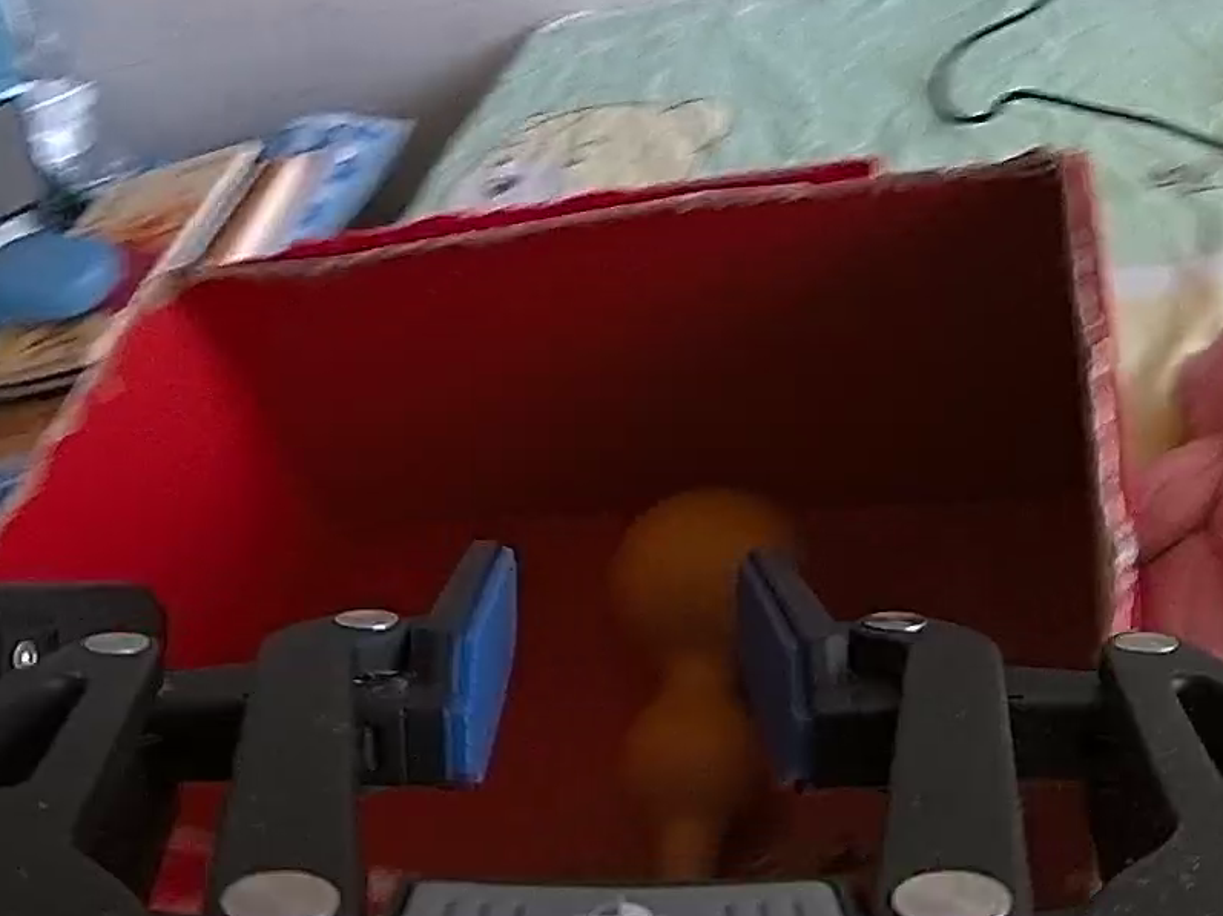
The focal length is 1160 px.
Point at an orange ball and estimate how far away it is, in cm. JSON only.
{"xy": [679, 557], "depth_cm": 30.6}
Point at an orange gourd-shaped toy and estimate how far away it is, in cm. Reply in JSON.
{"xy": [695, 744], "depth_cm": 28.0}
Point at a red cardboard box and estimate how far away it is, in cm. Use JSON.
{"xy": [295, 441], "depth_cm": 40.8}
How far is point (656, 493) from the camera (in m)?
0.380
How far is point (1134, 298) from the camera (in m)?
0.392
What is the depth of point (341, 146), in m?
0.731
